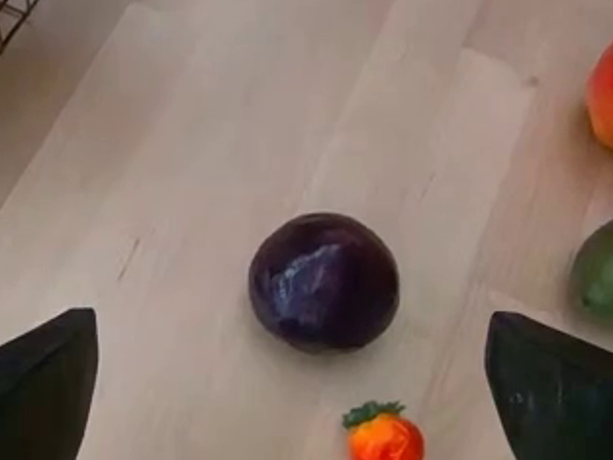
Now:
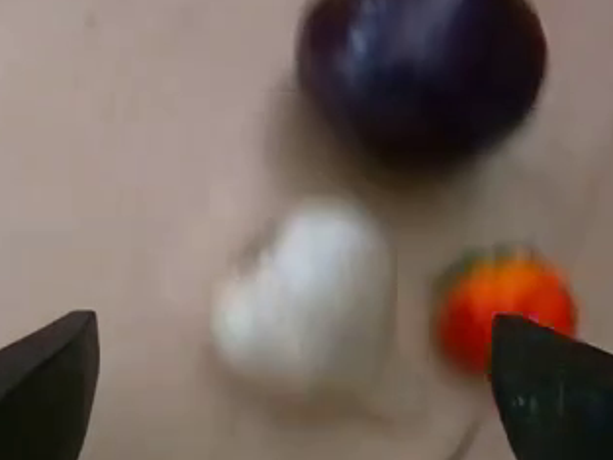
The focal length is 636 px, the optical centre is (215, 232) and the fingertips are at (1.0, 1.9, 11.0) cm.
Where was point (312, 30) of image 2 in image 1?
[256, 271]
